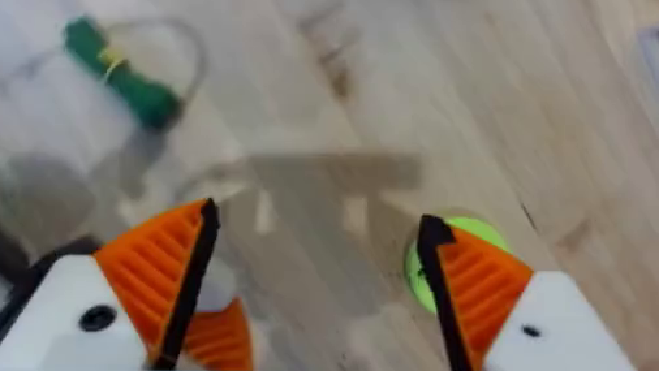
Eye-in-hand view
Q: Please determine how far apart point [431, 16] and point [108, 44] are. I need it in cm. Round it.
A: 26 cm
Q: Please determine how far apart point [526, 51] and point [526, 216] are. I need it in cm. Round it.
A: 14 cm
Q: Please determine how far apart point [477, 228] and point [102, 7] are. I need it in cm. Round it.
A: 35 cm
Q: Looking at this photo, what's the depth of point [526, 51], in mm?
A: 421 mm
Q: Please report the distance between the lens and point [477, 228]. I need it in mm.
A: 401 mm
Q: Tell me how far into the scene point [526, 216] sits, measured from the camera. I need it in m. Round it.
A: 0.43 m
